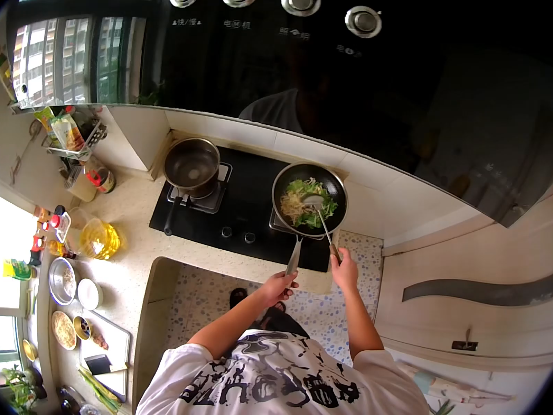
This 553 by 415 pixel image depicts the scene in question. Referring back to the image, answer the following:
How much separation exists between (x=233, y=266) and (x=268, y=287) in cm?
27.3

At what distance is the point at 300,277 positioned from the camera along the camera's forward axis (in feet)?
2.707

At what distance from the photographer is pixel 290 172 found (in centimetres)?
83.0

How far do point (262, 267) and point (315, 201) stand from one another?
12.73 inches

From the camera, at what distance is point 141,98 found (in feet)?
3.530

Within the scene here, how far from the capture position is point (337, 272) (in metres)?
0.605

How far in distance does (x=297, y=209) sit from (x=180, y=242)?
48.1 cm

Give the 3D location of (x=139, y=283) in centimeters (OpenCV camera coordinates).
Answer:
(-54.2, 30.8, 68.6)

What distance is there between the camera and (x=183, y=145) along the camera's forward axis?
769mm

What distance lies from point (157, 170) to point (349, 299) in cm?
91.8

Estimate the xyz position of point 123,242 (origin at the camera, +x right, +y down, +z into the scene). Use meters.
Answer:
(-0.654, 0.156, 0.735)

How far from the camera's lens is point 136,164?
2.404 feet

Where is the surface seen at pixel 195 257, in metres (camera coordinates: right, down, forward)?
(-0.312, 0.195, 0.773)

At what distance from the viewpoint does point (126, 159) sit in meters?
0.701

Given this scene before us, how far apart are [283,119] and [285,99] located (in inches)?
2.06

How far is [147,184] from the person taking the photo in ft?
2.792

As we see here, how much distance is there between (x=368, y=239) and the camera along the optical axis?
6.209 ft

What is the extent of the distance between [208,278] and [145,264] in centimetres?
79.4
